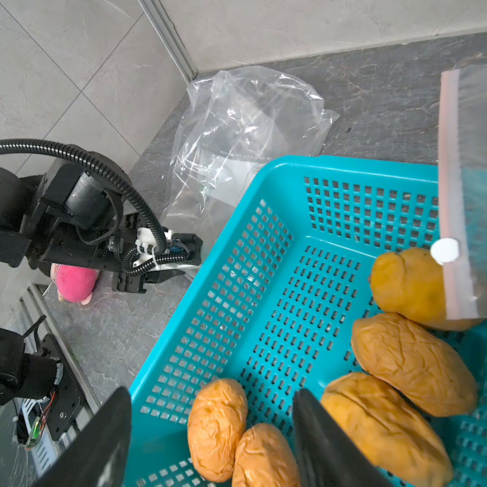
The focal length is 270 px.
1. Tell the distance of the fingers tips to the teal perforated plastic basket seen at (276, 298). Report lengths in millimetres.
263 mm.
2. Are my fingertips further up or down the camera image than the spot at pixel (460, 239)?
Down.
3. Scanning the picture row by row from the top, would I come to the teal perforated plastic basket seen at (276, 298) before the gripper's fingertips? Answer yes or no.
Yes.
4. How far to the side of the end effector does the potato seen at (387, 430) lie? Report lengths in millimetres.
Right 122 mm.
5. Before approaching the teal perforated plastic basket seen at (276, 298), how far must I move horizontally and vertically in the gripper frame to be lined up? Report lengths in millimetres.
Right 75 mm, then down 124 mm.
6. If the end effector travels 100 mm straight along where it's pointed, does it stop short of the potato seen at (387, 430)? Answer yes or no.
No.
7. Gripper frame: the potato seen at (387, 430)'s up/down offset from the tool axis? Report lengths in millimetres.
Down 110 mm.
